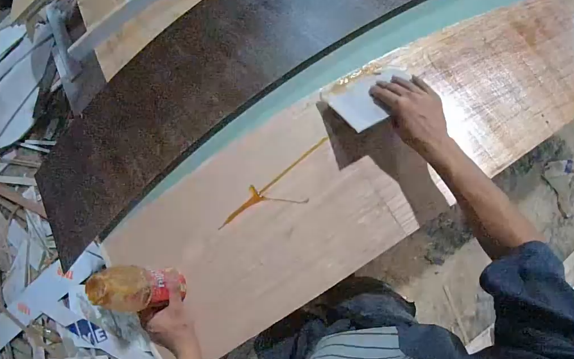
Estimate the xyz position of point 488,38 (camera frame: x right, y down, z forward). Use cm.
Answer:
(39.5, -31.5, 59.6)

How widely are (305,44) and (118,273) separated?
20.14 inches

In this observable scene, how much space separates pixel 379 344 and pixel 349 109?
1.149 feet

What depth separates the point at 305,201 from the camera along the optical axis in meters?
0.56

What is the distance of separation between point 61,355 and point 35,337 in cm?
20.6

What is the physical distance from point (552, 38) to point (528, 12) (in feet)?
0.28

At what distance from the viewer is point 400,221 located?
53.1 cm

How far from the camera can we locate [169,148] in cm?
63.6

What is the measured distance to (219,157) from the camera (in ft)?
2.01

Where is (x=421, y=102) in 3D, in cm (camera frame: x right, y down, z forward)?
(18.7, -11.6, 46.6)

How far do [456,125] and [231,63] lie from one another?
1.435ft

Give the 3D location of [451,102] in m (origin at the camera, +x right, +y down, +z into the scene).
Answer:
(0.287, -0.149, 0.567)

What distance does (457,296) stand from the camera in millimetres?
1265

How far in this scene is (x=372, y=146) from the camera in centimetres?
55.9

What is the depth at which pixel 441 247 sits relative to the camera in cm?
135.3

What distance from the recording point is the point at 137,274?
1.381ft

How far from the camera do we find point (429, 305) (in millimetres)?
1254
